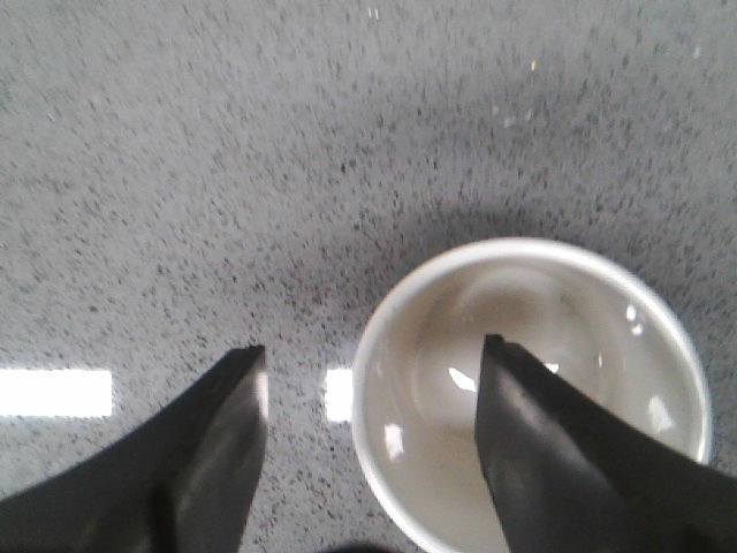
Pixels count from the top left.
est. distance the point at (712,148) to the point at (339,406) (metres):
0.190
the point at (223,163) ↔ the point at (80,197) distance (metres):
0.077
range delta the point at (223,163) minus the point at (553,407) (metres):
0.181
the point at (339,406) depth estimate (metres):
0.253
